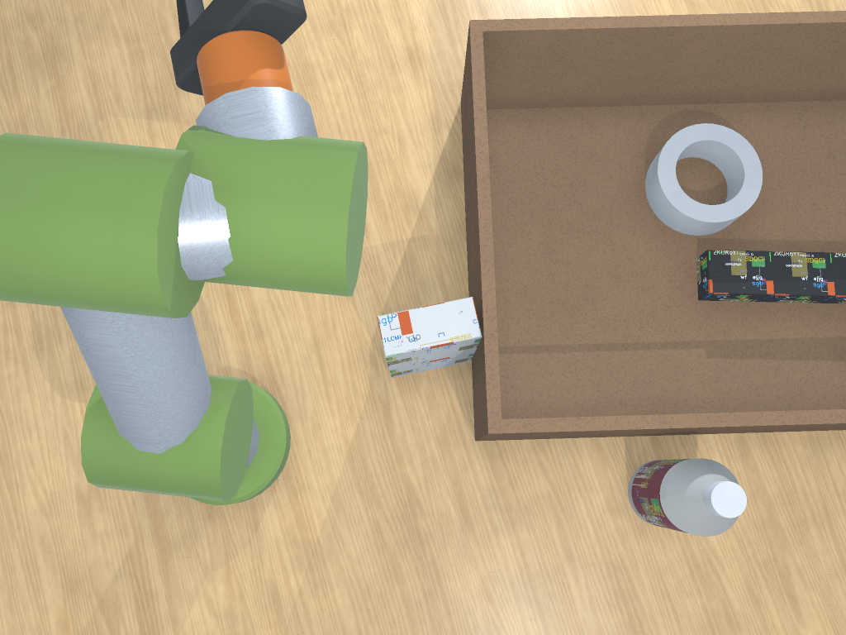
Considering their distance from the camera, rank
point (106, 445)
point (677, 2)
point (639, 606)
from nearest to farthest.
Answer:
point (106, 445), point (639, 606), point (677, 2)

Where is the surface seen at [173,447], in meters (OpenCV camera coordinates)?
(-0.194, 0.101, 0.596)

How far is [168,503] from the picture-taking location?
82.7 centimetres

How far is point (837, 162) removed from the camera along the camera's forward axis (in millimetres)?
902

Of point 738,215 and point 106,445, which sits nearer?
point 106,445

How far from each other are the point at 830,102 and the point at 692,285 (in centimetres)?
28.8

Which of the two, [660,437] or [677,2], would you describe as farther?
[677,2]

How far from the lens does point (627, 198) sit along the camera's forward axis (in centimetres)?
89.2

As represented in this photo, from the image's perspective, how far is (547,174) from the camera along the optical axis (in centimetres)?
89.8

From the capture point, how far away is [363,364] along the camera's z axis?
857 mm

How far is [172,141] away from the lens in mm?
908

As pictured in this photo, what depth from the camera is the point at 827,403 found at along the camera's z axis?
84.7 centimetres

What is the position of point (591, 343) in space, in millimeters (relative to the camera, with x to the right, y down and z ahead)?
(189, 29, 859)

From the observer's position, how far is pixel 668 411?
84.5cm

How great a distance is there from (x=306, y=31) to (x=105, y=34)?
24.5 centimetres

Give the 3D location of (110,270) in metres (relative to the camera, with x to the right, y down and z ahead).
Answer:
(-0.173, -0.026, 0.425)

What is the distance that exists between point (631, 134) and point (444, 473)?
1.478ft

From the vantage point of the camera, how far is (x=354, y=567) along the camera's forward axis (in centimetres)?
81.5

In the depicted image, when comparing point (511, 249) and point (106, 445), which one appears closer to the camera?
point (106, 445)

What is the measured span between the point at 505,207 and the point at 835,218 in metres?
0.38

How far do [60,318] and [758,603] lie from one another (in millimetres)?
819

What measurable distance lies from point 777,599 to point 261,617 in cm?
54.3

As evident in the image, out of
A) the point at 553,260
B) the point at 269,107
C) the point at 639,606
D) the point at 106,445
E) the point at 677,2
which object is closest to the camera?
the point at 269,107
